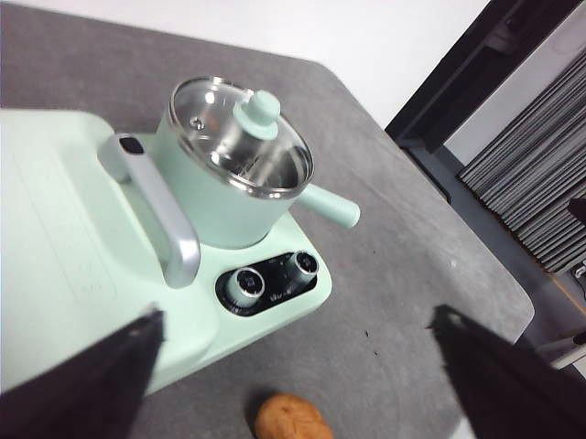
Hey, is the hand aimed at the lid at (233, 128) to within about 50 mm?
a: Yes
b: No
b
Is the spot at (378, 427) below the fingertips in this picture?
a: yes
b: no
a
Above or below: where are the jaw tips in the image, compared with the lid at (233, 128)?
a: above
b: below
b
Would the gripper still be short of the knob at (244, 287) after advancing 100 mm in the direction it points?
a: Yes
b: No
a
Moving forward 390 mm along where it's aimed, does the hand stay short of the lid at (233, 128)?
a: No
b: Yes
a
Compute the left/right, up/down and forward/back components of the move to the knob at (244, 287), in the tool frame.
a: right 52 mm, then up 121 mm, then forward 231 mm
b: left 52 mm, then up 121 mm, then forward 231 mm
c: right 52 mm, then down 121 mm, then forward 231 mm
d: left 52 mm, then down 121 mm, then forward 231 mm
d
